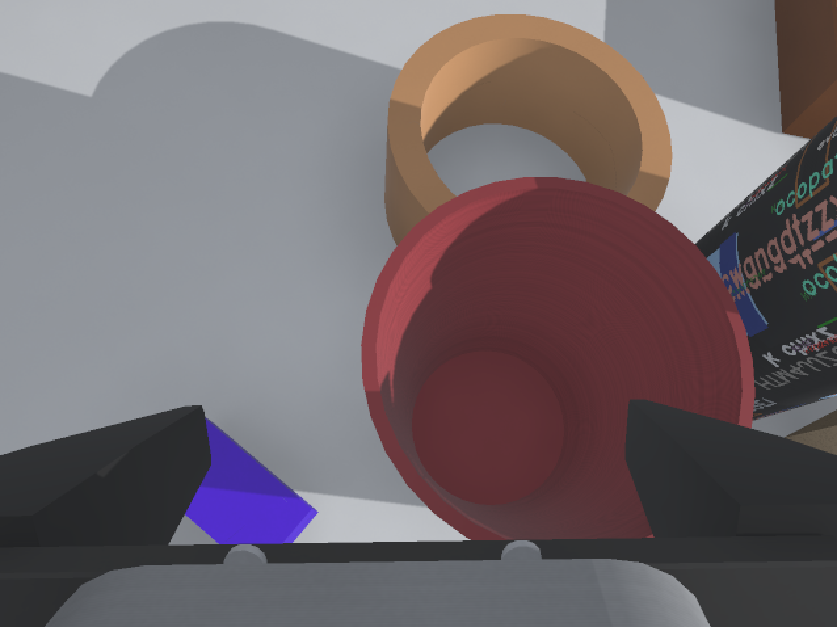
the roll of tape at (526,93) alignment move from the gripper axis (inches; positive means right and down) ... (1.4, -3.0)
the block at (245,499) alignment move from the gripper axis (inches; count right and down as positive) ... (-2.1, 1.5)
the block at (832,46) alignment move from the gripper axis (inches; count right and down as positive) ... (6.5, -3.8)
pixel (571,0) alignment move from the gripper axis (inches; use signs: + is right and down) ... (2.5, -4.8)
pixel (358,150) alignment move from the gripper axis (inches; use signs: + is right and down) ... (-1.2, -2.2)
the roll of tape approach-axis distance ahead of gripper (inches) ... 5.5
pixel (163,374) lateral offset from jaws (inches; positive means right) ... -3.6
